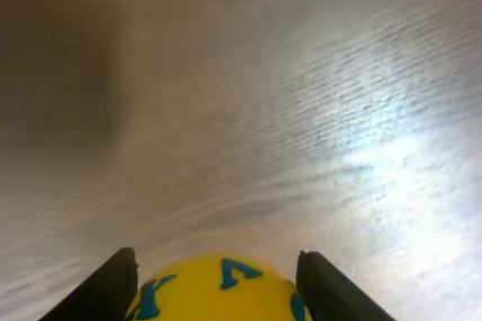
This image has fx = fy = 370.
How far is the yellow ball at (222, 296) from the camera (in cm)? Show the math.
Actual span ~ 3.8 cm
Edges: (136, 296), (299, 296)
Apparent span = 299 - 136 = 163 px
Distance = focal length * actual span / apparent span = 370 * 3.8 / 163 = 8.6 cm
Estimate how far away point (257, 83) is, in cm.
14.6
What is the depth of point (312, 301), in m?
0.082
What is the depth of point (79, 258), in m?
0.177
